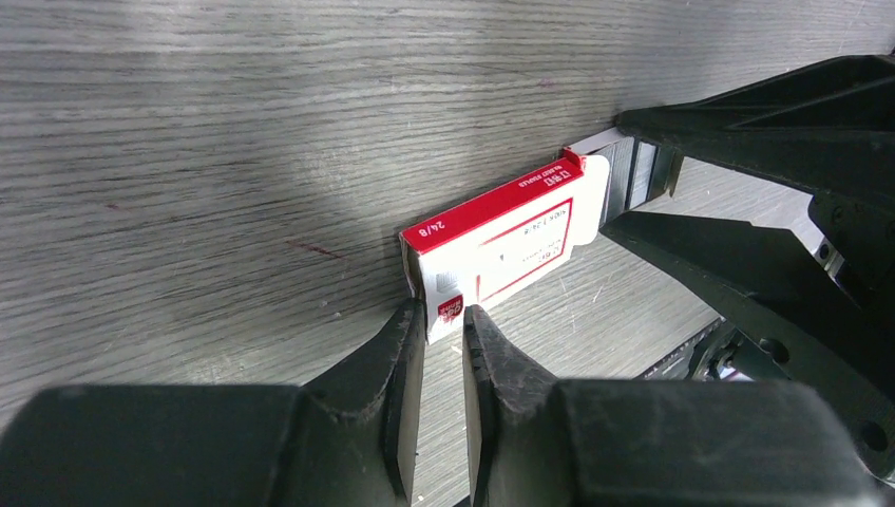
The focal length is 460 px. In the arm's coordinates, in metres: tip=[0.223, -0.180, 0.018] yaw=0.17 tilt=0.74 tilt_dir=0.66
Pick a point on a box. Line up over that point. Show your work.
Box: at (486, 247)
Going straight down, the gripper lands at: (439, 311)
Error right in the picture ≈ 0.013 m
Error up in the picture ≈ 0.022 m
Picture right, in the arm's axes = (cos(yaw), sin(yaw)) = (cos(0.17), sin(0.17)) = (0.986, 0.169)
Picture up, in the arm's axes = (-sin(yaw), cos(yaw)) = (-0.169, 0.986)
Move = error right × picture right + error up × picture up = 0.013 × (0.986, 0.169) + 0.022 × (-0.169, 0.986) = (0.009, 0.024) m
Goal = tip + move = (0.223, -0.180) + (0.009, 0.024) = (0.232, -0.156) m
Distance to move = √(0.009² + 0.024²) = 0.026 m
Lined up before the move (within 0.02 m)? 0.026 ≥ 0.02, so no
